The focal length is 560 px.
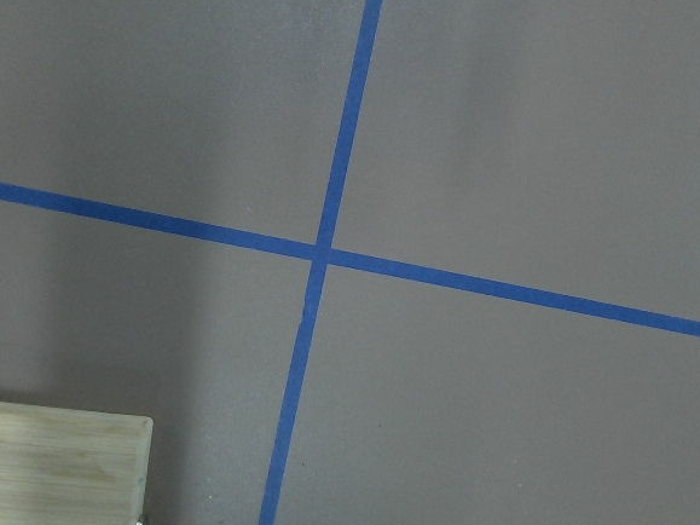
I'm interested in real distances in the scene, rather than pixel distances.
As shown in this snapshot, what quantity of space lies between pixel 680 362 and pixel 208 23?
1.257ft

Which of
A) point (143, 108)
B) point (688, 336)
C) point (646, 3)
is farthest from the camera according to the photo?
point (688, 336)

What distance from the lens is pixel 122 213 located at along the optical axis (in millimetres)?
337

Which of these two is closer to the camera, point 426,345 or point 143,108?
point 143,108

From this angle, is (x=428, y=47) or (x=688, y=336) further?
(x=688, y=336)

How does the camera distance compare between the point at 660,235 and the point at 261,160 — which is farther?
the point at 660,235

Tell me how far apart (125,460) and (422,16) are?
327 millimetres

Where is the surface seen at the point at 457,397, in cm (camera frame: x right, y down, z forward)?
(7.2, 9.0, 37.2)

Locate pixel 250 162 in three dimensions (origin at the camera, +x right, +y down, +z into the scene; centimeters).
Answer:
(-6.1, -6.2, 34.4)

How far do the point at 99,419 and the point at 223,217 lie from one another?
14.1 centimetres

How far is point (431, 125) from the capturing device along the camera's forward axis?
35.4 cm

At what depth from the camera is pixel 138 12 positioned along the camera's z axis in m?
0.329

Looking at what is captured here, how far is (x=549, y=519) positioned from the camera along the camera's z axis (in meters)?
0.387

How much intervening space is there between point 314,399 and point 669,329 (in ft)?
0.812

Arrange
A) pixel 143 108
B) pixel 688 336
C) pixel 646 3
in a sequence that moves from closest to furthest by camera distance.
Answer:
1. pixel 143 108
2. pixel 646 3
3. pixel 688 336

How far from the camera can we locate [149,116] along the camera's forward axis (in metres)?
0.335

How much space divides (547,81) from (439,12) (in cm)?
8.2

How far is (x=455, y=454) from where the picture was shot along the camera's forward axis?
0.375 metres

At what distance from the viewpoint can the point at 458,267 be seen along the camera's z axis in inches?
14.33

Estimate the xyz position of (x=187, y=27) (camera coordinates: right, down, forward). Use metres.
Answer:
(-0.097, -0.141, 0.333)

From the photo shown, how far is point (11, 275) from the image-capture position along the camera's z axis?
1.096 feet

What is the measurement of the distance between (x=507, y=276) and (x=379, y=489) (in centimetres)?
16.5

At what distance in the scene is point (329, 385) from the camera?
1.186ft
